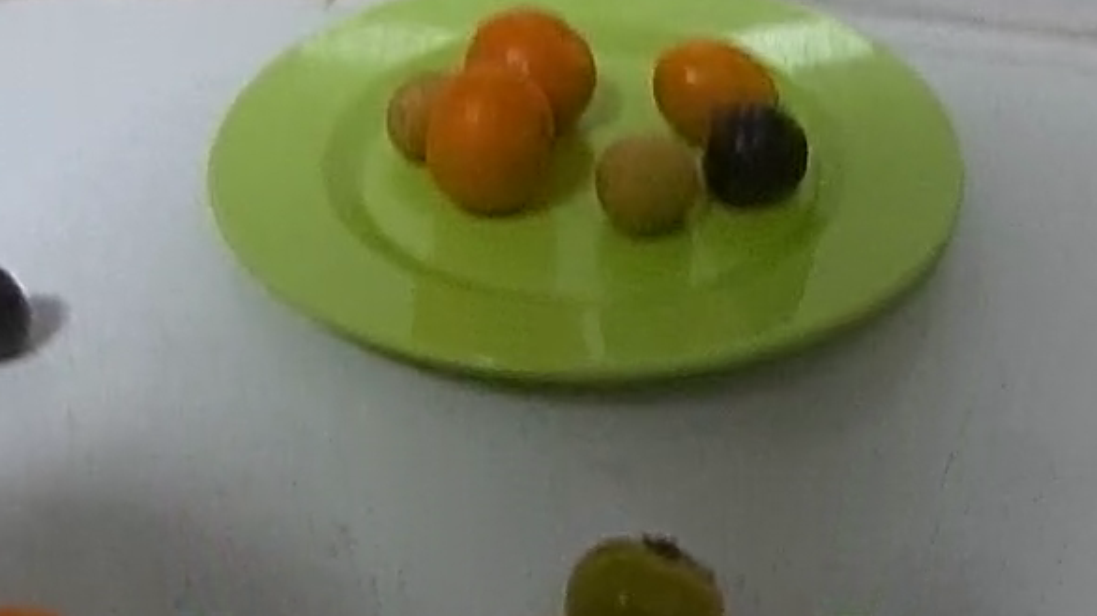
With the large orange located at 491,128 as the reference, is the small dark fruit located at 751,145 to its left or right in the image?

right

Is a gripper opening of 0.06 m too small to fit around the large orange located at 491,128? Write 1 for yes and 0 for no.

0

